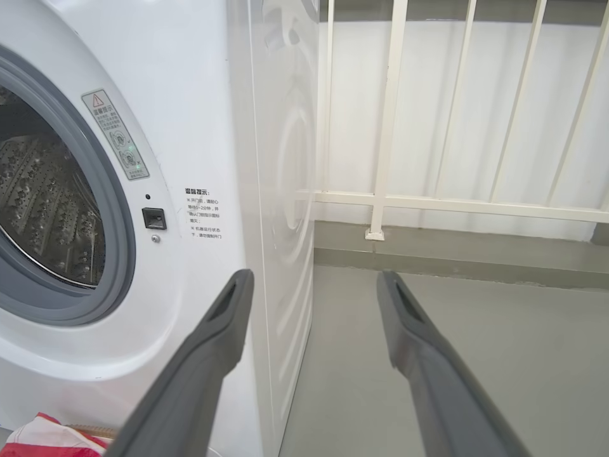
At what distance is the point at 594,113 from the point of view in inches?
44.38

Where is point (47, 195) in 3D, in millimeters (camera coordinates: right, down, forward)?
(-557, -72, 666)

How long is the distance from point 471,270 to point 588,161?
64.2cm

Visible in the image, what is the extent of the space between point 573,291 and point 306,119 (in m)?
1.140

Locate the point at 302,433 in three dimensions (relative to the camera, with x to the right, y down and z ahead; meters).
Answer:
(-0.005, 0.404, 0.579)

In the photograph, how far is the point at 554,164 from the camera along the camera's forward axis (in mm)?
1167

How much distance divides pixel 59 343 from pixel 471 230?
1.422m

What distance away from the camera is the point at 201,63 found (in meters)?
0.241

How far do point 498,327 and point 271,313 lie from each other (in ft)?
2.602

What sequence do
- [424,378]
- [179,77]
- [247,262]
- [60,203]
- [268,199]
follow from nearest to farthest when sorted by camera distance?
[424,378] < [179,77] < [247,262] < [268,199] < [60,203]

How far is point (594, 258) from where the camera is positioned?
1.132 meters

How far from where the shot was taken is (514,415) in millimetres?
603

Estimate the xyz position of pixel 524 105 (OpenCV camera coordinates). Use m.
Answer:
(0.786, -0.439, 1.129)

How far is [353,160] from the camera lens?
1286mm

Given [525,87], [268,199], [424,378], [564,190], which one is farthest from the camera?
[564,190]

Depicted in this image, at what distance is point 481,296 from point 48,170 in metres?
1.259

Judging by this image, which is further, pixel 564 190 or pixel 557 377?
pixel 564 190

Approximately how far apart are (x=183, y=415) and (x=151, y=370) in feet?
1.279

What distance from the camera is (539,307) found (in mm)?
969

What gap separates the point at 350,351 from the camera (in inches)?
31.12

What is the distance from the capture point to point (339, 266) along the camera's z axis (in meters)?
1.205

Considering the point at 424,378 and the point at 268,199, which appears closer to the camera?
the point at 424,378

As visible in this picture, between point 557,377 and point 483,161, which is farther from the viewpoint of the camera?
point 483,161
